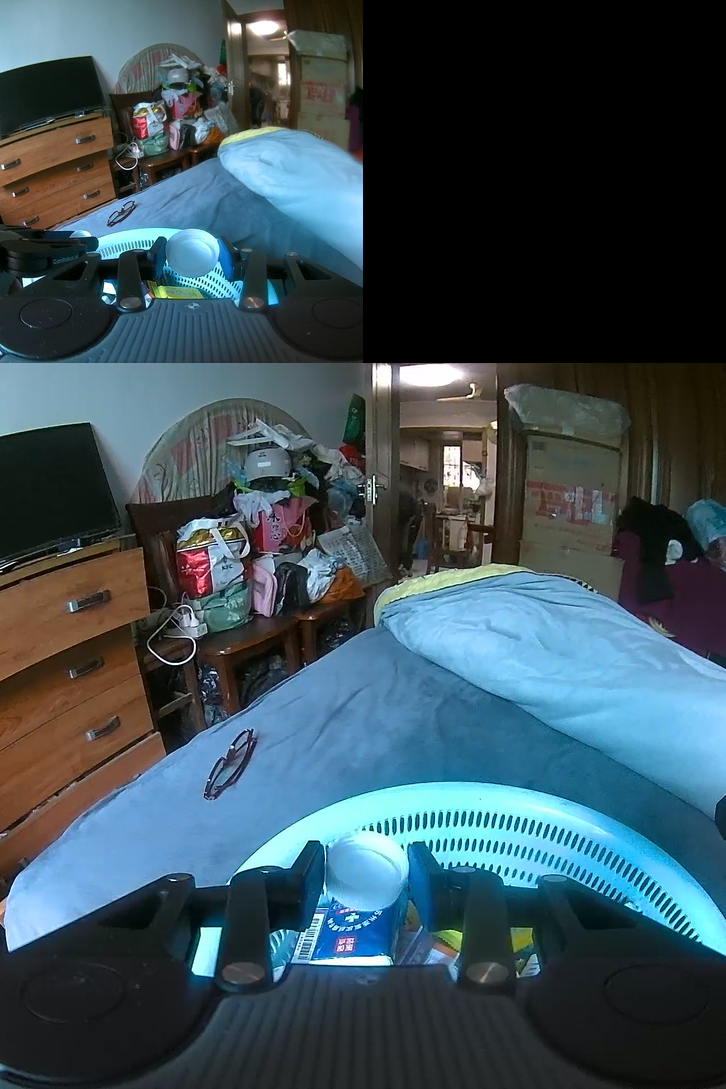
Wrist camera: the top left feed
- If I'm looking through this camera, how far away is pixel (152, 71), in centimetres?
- about 167.6 centimetres
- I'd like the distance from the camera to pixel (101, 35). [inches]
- about 49.8 inches
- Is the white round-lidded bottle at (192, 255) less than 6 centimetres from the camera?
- no
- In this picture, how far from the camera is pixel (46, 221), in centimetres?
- about 105.4 centimetres
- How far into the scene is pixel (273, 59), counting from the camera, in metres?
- about 2.054 metres
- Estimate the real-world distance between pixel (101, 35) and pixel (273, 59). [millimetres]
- about 1927 millimetres
